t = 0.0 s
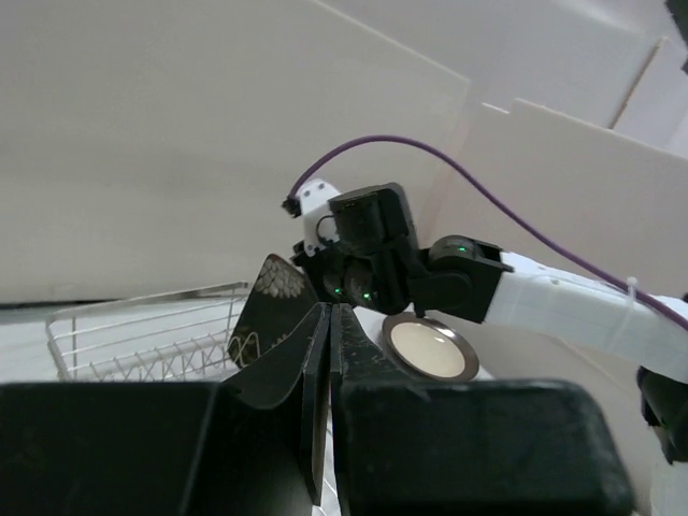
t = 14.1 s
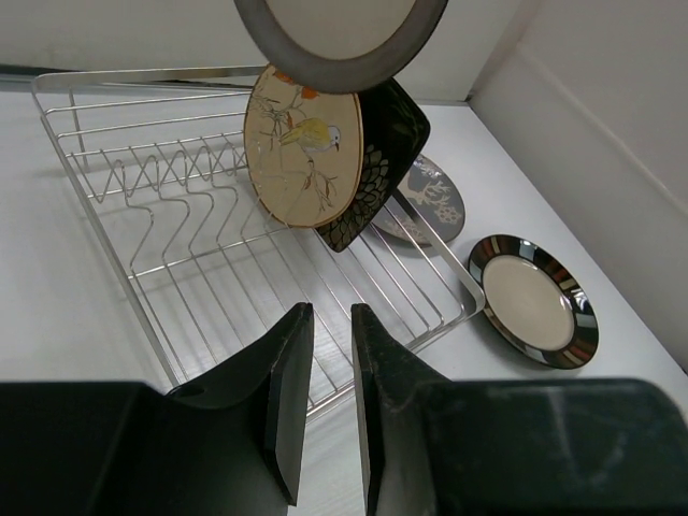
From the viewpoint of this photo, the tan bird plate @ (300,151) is 19.0 inches away.
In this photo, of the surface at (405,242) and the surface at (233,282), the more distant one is the surface at (405,242).
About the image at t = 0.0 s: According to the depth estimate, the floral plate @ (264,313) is 25.0 inches from the camera.
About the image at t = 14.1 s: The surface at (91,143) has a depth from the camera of 19.7 inches.
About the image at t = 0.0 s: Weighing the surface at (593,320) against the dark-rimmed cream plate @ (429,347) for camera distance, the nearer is the surface at (593,320).
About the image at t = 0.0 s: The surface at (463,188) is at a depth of 40.7 inches.
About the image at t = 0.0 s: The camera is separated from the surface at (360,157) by 35.0 inches.
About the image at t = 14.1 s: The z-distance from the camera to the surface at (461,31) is 31.7 inches.
